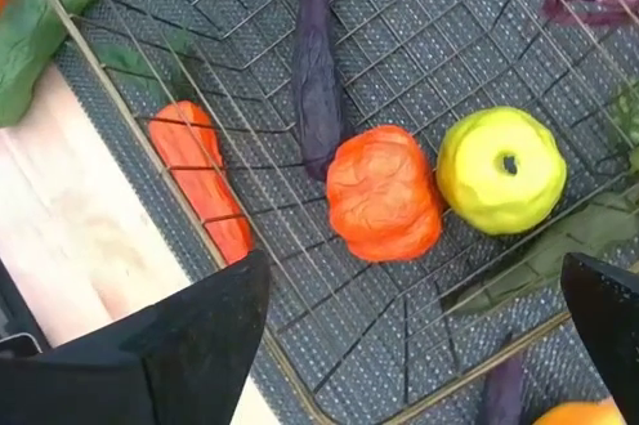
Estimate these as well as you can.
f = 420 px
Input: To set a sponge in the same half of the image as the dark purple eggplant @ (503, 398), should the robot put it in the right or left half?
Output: Right
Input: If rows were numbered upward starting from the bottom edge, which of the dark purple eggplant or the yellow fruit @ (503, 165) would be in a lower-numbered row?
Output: The dark purple eggplant
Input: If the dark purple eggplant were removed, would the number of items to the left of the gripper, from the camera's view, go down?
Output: No
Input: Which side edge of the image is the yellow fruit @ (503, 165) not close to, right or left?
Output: Left
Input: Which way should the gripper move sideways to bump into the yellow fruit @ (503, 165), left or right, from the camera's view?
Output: Right
